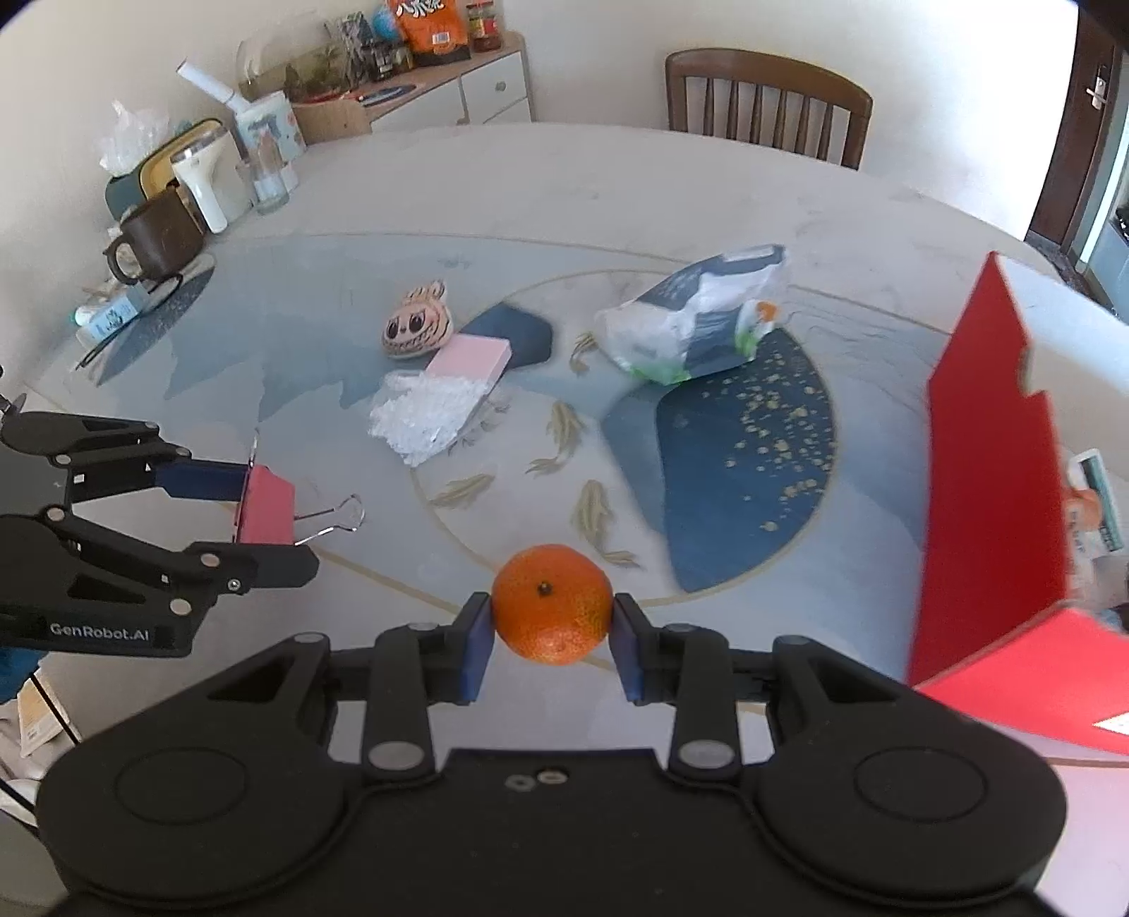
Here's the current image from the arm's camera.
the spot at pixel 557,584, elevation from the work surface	9 cm
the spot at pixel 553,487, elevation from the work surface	0 cm
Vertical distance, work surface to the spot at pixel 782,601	0 cm
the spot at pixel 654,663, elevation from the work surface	11 cm
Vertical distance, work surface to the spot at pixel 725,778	16 cm
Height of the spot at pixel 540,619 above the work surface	9 cm
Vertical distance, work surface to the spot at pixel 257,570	8 cm
